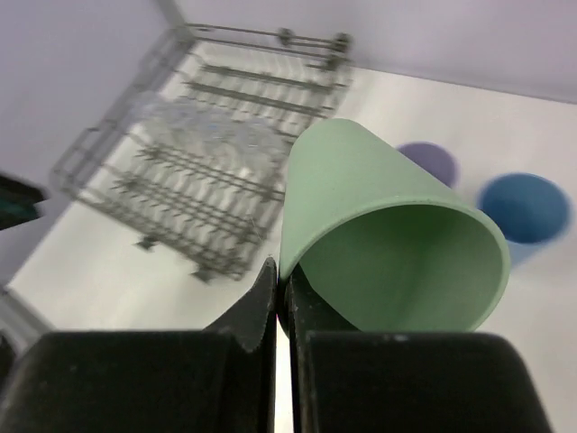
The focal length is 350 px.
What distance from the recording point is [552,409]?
1.263 ft

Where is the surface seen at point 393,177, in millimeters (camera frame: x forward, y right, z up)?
(126, 38, 14)

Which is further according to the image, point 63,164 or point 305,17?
point 63,164

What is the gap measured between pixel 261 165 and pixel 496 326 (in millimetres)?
419

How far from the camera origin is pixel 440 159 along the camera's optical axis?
43.0cm

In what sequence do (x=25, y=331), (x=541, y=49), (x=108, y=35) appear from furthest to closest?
(x=108, y=35) > (x=25, y=331) > (x=541, y=49)

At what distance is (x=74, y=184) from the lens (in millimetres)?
761

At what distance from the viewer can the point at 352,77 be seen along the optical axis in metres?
0.68

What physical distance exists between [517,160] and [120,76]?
80.3 centimetres

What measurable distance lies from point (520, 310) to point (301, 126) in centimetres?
45.1

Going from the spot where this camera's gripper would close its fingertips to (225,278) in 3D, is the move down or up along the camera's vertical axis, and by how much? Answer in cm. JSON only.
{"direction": "down", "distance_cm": 7.7}

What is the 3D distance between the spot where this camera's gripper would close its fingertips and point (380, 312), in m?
0.06

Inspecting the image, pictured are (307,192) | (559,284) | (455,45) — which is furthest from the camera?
(455,45)

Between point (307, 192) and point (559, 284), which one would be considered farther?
point (559, 284)

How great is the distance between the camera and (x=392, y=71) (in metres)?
0.66

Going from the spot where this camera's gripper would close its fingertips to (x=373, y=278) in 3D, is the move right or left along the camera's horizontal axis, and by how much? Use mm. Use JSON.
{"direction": "right", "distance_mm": 47}

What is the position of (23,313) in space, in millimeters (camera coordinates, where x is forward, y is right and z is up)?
(651, -491, -179)

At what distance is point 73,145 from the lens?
75.4 centimetres

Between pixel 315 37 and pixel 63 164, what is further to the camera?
pixel 63 164

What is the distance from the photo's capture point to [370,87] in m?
0.66

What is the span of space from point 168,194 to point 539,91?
660 millimetres

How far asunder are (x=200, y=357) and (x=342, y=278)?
0.16 metres

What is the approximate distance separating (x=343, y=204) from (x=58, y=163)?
0.80m

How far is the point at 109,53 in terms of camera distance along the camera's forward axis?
75.0 cm

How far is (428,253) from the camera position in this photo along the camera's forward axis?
0.17 m

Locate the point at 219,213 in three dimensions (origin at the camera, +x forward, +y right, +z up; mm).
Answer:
(625, -119, 7)

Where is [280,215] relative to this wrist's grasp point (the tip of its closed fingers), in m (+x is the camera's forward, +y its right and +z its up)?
(0.440, -0.008, 0.024)
